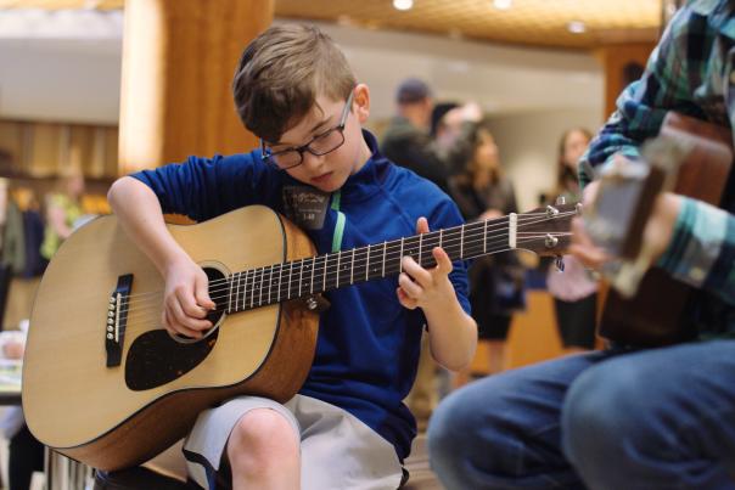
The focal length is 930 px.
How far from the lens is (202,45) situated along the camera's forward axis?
9.78 ft

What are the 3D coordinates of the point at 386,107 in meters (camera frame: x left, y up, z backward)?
(-0.25, 1.81, -12.18)

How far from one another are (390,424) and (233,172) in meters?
0.68

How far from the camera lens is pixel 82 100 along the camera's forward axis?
12.8m

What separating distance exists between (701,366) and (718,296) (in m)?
0.11

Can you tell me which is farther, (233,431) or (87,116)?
(87,116)

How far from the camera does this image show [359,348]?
1880 millimetres

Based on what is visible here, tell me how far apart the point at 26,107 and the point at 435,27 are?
6836mm

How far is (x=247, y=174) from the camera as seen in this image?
82.7 inches

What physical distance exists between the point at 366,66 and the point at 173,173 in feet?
27.6

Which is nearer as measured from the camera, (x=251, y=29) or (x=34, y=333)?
(x=34, y=333)

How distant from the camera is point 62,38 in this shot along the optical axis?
30.7 feet

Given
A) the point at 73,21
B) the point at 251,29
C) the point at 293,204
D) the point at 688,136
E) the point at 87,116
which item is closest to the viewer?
the point at 688,136

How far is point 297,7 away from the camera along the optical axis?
9156 millimetres

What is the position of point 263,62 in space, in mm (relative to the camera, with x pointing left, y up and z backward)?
(213, 374, -1896)

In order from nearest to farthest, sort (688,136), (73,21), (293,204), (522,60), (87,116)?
(688,136)
(293,204)
(73,21)
(522,60)
(87,116)

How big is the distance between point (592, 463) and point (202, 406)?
2.94 ft

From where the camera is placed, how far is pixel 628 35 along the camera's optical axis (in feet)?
14.9

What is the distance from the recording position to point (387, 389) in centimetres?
190

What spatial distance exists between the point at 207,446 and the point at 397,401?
0.41 metres

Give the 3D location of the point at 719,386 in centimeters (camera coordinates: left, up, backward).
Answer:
(-44, -18, -116)

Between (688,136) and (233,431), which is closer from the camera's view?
(688,136)

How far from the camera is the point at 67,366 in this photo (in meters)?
2.10
